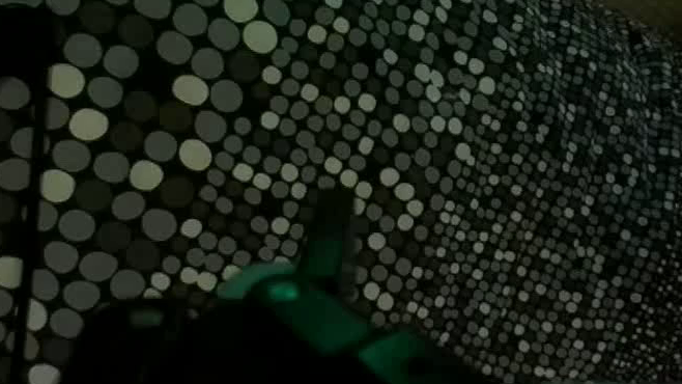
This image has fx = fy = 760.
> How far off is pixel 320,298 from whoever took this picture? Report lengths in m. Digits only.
0.117
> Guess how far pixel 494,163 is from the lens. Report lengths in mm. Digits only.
574
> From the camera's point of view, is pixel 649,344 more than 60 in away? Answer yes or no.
No.
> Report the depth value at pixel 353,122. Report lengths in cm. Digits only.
54.0
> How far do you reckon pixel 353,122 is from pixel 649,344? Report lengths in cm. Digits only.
30.5
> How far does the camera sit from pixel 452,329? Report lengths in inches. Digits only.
23.6
